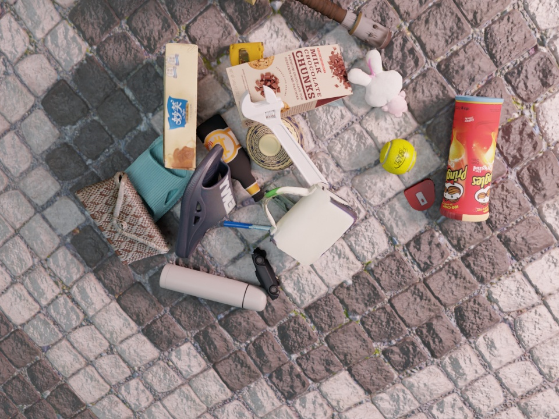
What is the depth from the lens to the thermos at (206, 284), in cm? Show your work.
Edge pixels: (160, 274), (267, 302)
True span across the view ≈ 23.0 cm
Span in pixels = √((267 − 160)² + (302 − 274)²) = 111 px
Focal length ≈ 530 px
Depth = focal length × true span / span in pixels = 530 × 23.0 / 111 = 109.8 cm
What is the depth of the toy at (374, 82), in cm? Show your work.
Edge pixels: (354, 68), (400, 116)
True span across the view ≈ 12.1 cm
Span in pixels = √((400 − 354)² + (116 − 68)²) = 66 px
Depth = focal length × true span / span in pixels = 530 × 12.1 / 66 = 97.2 cm
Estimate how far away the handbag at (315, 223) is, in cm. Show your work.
Edge pixels: (267, 192), (324, 252)
True span across the view ≈ 15.8 cm
Span in pixels = √((324 − 267)² + (252 − 192)²) = 83 px
Depth = focal length × true span / span in pixels = 530 × 15.8 / 83 = 100.9 cm
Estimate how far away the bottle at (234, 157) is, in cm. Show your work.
Edge pixels: (205, 120), (262, 197)
True span across the view ≈ 18.6 cm
Span in pixels = √((262 − 205)² + (197 − 120)²) = 96 px
Depth = focal length × true span / span in pixels = 530 × 18.6 / 96 = 102.7 cm
